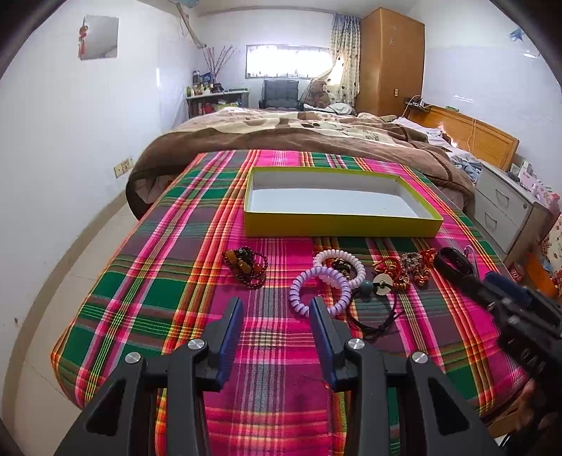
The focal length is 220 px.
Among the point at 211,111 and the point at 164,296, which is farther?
the point at 211,111

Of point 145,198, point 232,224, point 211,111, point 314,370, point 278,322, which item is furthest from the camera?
point 211,111

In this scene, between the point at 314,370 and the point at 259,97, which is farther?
the point at 259,97

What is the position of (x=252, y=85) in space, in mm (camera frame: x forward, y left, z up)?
(2549, 382, 2003)

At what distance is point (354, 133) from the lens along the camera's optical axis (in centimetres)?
112.5

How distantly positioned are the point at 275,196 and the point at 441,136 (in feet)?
6.075

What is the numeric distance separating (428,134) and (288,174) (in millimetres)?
1718

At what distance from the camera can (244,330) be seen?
15.7 cm

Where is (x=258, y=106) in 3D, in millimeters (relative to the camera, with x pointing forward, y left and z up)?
(2652, 302, 1678)

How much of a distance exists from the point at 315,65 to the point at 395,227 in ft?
10.276

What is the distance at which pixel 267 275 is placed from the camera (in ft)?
0.685

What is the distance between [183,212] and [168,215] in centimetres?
2.3

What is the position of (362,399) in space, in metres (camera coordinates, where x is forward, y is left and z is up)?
(0.045, -0.024, -0.049)

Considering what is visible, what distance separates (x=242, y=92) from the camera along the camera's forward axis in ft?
7.805

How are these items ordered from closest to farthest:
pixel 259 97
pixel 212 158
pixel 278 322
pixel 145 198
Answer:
pixel 278 322 → pixel 212 158 → pixel 145 198 → pixel 259 97

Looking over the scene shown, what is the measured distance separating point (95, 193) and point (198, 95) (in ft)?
6.322

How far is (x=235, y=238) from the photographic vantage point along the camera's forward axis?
0.253 m

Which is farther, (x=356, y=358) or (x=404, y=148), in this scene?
(x=404, y=148)

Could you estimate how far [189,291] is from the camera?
18.5 centimetres

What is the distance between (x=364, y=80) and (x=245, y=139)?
236.0 cm

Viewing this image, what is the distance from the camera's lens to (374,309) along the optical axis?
0.177 metres

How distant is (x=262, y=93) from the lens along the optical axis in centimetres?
259.5

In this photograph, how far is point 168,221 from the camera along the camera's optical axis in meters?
0.274
